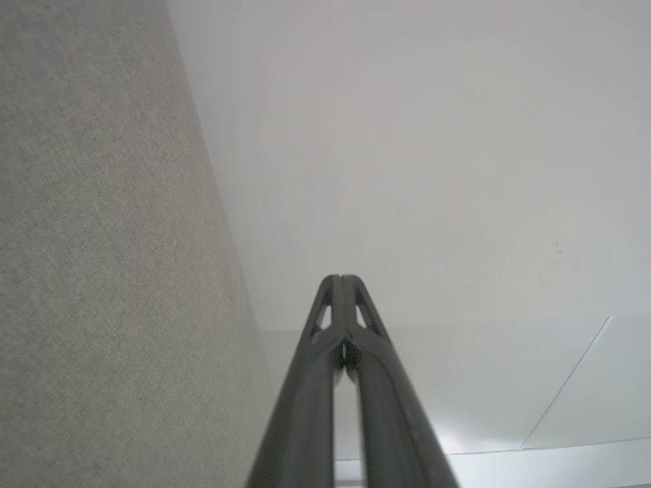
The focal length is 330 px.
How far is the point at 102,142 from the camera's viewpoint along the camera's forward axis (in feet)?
0.70

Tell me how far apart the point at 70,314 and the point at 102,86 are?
0.14 meters

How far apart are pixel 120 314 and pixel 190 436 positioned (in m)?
0.16

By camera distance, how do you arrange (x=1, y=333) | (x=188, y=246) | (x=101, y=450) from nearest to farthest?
(x=1, y=333) → (x=101, y=450) → (x=188, y=246)

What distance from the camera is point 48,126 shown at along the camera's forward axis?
174mm

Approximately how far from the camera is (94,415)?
8.01 inches

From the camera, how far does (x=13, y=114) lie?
0.15 meters

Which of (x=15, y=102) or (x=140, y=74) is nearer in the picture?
(x=15, y=102)

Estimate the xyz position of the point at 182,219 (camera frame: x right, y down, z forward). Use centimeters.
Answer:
(-13.1, -2.3, 31.8)

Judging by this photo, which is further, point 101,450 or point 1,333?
point 101,450

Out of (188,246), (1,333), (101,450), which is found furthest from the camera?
(188,246)

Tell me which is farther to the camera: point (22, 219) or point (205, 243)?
point (205, 243)

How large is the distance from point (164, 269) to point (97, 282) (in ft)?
0.25

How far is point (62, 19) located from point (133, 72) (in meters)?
0.07

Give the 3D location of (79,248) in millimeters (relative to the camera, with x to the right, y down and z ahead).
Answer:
(-137, 2, 193)

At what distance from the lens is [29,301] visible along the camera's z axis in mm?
163

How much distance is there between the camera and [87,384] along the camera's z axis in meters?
0.20

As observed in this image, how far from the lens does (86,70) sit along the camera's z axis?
201 millimetres

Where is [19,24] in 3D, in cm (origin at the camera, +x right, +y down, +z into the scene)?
(-14.7, -10.5, 15.6)

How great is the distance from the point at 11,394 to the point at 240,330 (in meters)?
0.35

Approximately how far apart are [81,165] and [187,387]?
214mm

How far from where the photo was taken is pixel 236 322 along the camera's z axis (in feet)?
1.55

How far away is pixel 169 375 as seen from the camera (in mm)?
284
